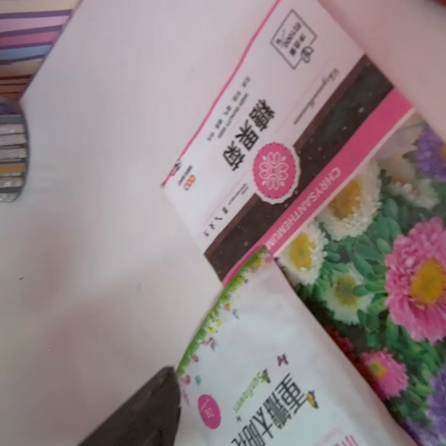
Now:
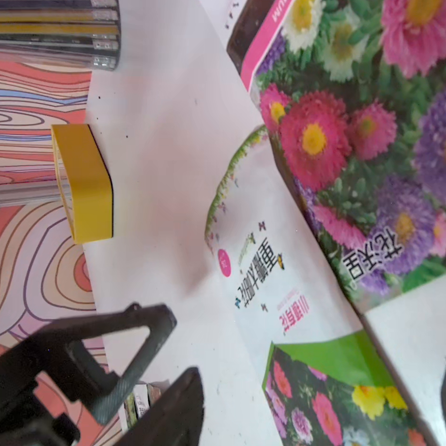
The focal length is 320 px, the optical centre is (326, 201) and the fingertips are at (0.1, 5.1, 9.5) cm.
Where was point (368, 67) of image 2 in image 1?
[375, 320]
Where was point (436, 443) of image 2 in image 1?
out of view
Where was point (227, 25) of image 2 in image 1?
[206, 233]
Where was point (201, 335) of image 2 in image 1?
out of view
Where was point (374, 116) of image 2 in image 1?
[384, 363]
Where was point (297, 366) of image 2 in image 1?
out of view
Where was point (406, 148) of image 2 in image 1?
[419, 399]
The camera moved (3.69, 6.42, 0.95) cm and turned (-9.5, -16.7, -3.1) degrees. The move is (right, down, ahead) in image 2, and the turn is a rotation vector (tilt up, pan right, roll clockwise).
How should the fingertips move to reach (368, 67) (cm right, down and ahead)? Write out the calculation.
In image 1: (375, 320)
Lens distortion: small, but non-square pixels can throw off triangulation
Depth: about 10.4 cm
Right of the camera: about 1.4 cm
Down from the camera: about -4.1 cm
From the fingertips = (right, down, depth) - fingertips = (1.4, -4.1, 10.4) - (0.1, 5.1, 9.5) = (1.3, -9.2, 0.9) cm
Is that point where the fingertips would close? no
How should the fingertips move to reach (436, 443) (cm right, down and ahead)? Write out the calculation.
In image 1: out of view, so can't triangulate
Depth: about 10.6 cm
Right of the camera: about 3.7 cm
Down from the camera: about 7.5 cm
From the fingertips = (right, down, depth) - fingertips = (3.7, 7.5, 10.6) - (0.1, 5.1, 9.5) = (3.6, 2.4, 1.1) cm
Is that point where the fingertips would close? no
